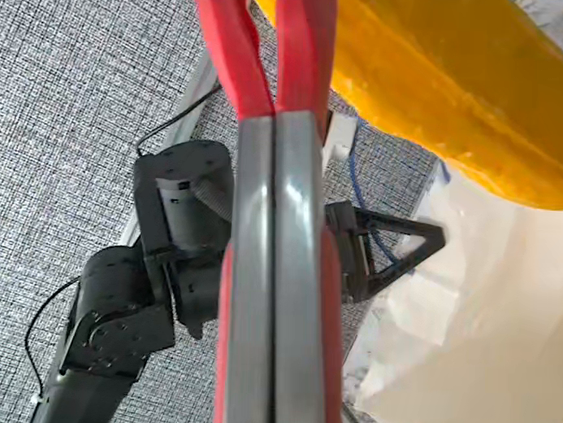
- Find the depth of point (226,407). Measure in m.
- Roughly 0.08 meters.
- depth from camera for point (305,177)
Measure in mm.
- Roughly 94 millimeters.
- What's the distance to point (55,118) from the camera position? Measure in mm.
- Roughly 712 millimeters.
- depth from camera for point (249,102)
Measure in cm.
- Roughly 10 centimeters.
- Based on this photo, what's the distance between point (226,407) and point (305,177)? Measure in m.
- Roughly 0.04 meters.
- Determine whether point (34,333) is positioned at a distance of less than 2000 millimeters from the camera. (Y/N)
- Y.
